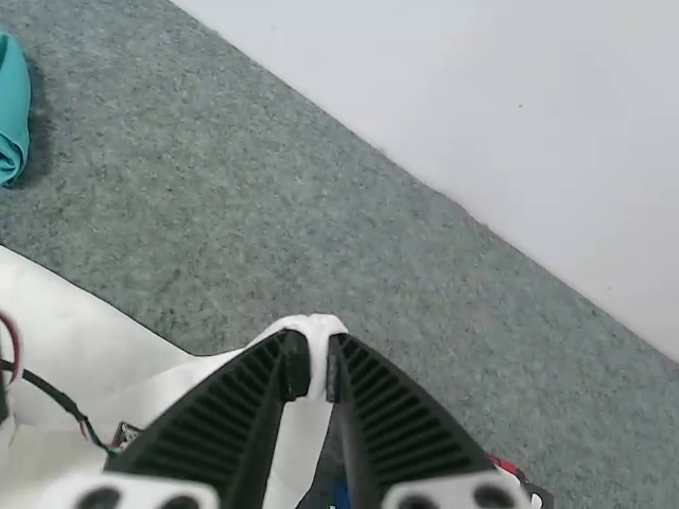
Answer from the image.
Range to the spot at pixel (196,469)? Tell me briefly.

81 mm from the camera.

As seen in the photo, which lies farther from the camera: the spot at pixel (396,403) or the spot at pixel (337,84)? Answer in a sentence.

It's the spot at pixel (337,84).

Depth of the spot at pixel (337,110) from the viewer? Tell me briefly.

Around 516 mm.

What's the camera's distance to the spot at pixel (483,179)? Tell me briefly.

Close to 514 mm.

